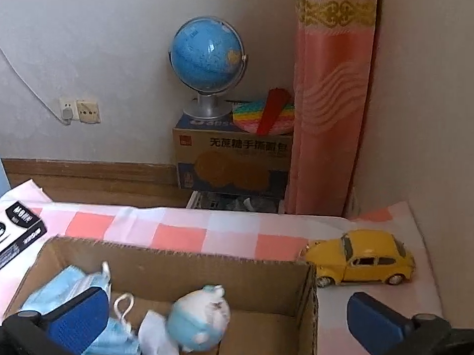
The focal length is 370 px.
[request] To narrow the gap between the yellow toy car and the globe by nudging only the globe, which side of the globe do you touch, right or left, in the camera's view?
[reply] Left.
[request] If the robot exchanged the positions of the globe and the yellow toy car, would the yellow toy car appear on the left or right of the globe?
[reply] Left.
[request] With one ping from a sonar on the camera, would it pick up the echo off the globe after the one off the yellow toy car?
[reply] Yes.
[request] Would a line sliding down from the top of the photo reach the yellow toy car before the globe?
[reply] No.
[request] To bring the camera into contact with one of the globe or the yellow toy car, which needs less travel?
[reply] The yellow toy car.
